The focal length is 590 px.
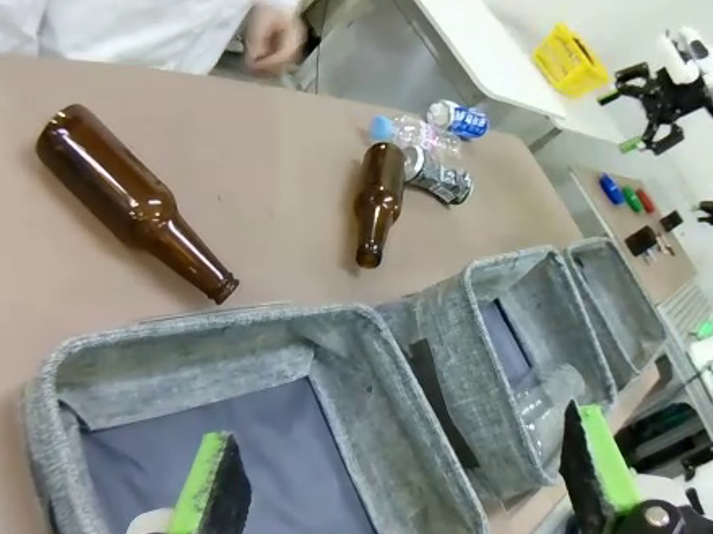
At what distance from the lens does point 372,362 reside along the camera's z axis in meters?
0.477

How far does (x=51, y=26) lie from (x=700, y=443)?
8.392 ft

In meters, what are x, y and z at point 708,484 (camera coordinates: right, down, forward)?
(0.592, 0.365, 0.819)

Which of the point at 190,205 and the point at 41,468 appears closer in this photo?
the point at 41,468

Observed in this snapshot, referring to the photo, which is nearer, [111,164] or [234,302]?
[111,164]

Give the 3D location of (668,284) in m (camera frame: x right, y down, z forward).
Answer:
(1.211, 0.065, 2.068)

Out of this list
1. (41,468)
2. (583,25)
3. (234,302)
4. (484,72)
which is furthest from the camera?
(583,25)

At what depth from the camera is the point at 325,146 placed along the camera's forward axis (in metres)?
0.704

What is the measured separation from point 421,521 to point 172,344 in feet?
0.827

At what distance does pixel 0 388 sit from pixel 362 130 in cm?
58.5

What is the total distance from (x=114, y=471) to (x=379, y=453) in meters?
0.226

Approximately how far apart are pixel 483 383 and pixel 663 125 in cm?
58.2

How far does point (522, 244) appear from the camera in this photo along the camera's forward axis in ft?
3.087

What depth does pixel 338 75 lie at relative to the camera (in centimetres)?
238.5

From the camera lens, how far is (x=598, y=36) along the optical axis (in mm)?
2782

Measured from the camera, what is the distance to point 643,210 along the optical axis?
2.414m

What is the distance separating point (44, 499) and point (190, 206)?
297 mm

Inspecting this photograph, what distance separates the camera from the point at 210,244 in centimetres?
50.0

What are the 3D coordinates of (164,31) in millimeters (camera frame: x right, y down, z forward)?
(-209, -256, 584)

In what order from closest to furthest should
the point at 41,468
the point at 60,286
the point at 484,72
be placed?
the point at 41,468 → the point at 60,286 → the point at 484,72

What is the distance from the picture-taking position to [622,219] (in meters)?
2.111

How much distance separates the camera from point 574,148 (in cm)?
299.8

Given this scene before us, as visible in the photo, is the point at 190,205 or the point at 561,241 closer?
the point at 190,205
